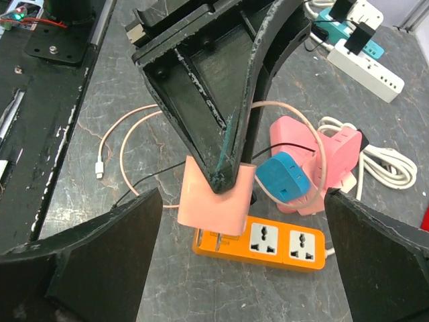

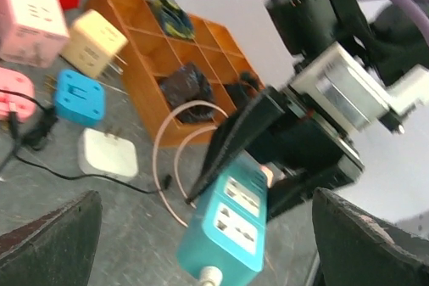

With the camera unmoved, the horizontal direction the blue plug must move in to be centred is right.
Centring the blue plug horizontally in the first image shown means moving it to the left.
